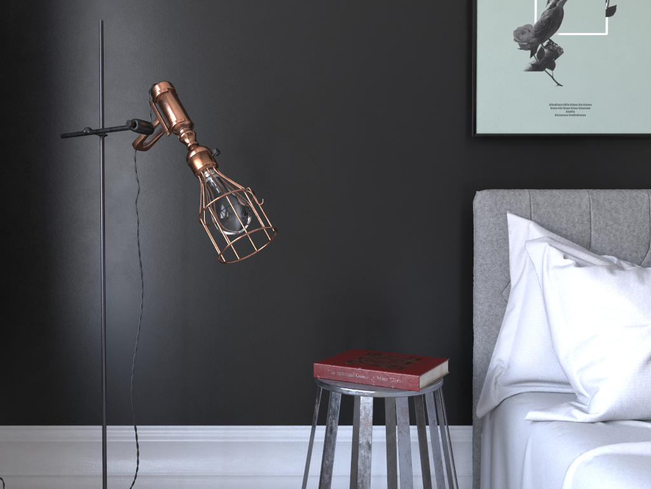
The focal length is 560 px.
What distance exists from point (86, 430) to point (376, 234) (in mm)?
1455

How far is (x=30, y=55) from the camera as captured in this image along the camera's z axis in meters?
2.33

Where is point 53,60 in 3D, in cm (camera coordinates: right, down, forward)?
(-112, -80, 233)

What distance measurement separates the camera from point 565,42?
228 centimetres

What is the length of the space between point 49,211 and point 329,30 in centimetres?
138

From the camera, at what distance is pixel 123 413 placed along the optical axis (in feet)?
7.74

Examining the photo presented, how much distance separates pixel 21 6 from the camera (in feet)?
7.62

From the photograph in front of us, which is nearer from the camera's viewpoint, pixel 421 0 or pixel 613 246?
pixel 613 246

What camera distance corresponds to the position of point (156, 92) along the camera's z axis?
5.31ft

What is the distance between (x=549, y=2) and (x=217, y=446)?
2257 mm

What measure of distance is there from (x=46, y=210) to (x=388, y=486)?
5.75ft

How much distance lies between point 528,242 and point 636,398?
680 mm

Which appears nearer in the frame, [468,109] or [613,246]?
[613,246]

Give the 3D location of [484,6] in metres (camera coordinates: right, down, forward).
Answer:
(0.64, -1.01, 2.27)

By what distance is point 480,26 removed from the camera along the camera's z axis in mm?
2276

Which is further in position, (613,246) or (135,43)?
(135,43)

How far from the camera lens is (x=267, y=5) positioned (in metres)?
2.32

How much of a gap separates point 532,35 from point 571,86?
10.2 inches

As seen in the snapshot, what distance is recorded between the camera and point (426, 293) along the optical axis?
2.35 meters

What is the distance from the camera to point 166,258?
2.34 m

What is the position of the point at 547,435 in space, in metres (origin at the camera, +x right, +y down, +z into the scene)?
(0.62, 0.50, 1.57)
